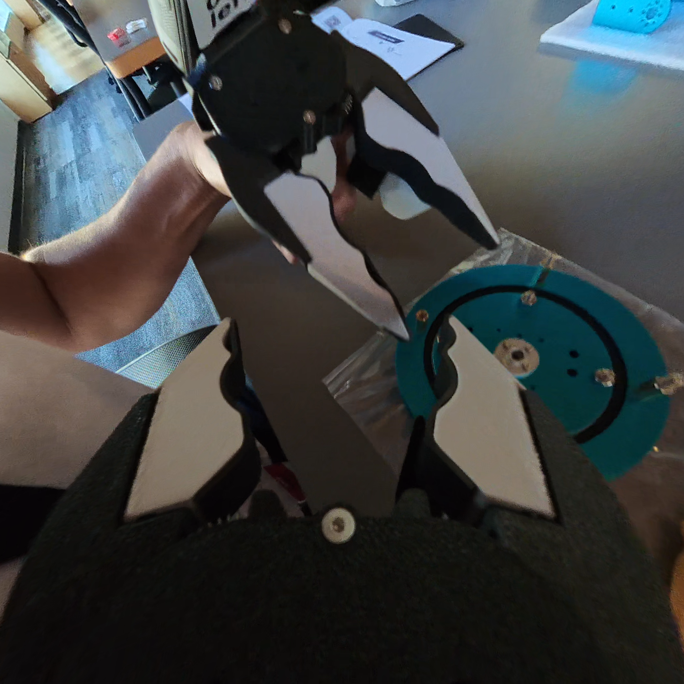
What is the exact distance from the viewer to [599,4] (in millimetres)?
276

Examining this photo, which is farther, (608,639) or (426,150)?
(426,150)

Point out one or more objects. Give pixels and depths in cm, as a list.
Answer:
- bare forearm [122, 237]: 25.4 cm

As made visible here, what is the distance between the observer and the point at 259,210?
0.14m

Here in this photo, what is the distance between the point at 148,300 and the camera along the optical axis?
29.3 centimetres

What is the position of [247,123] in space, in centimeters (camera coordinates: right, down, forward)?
(-4.4, -10.1, 13.2)

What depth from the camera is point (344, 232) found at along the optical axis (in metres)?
0.25

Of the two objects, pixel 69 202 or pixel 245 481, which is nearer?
pixel 245 481

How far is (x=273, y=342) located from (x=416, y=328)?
11.1 cm

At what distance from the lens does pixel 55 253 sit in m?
0.27

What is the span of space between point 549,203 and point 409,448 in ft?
0.68

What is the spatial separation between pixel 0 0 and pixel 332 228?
7046 millimetres

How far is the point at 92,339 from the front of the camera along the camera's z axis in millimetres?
301

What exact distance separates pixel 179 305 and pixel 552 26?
1486 millimetres

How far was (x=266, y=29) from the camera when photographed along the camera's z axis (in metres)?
0.13

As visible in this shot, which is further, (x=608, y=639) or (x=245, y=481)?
(x=245, y=481)

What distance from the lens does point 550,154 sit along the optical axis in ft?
0.77

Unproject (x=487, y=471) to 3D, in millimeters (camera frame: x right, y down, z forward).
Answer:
(33, 29, 64)
